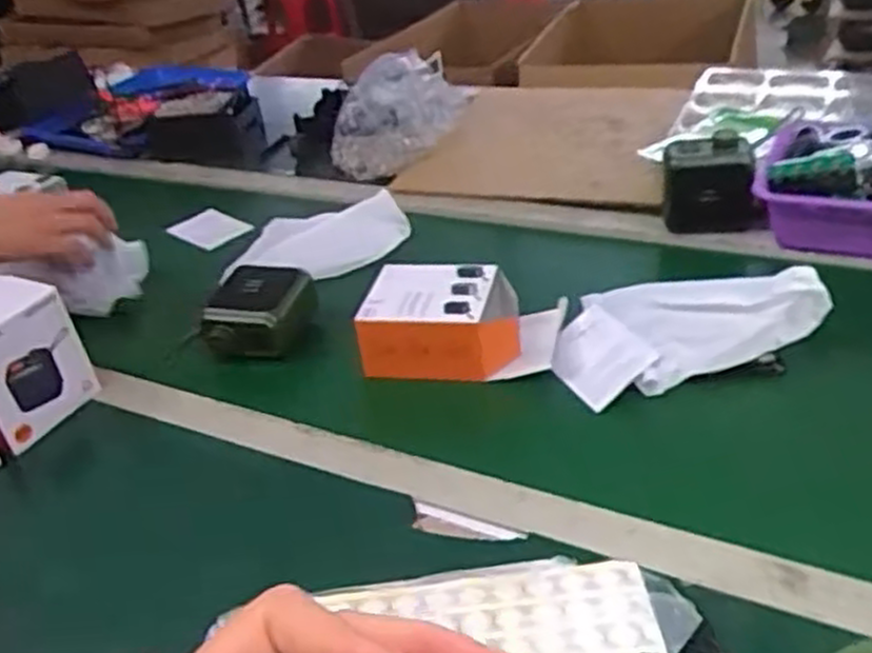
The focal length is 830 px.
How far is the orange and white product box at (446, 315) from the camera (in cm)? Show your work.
Edge pixels: (353, 322), (519, 322)
True size: about 15.0 cm
Size in the image = 519 - 353 = 166 px
Depth = focal length * true size / size in the image = 830 * 15.0 / 166 = 75.0 cm
